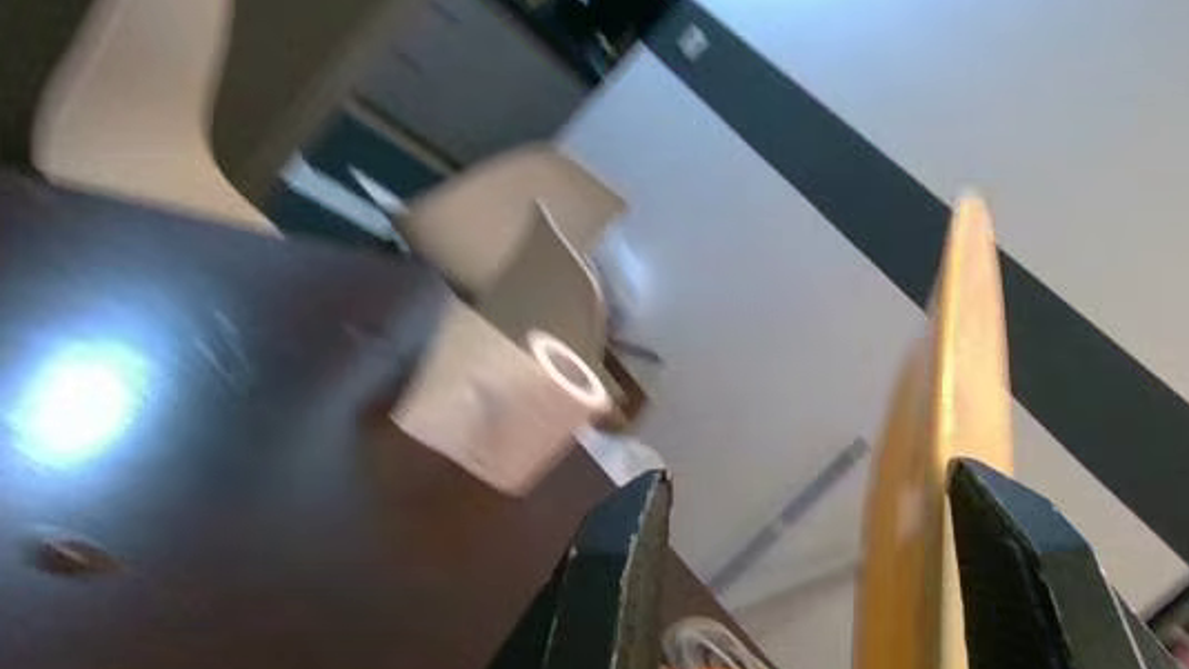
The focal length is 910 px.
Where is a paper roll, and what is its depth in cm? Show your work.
Location: (496, 405)
Endpoints: (426, 359), (573, 438)
Span in pixels = √((573 - 426)² + (438 - 359)²) = 167 px
True span ≈ 11.5 cm
Distance = focal length · true span / span in pixels = 910 · 11.5 / 167 = 62.7 cm
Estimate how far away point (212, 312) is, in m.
0.546
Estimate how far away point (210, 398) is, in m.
0.479
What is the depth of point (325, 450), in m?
0.524
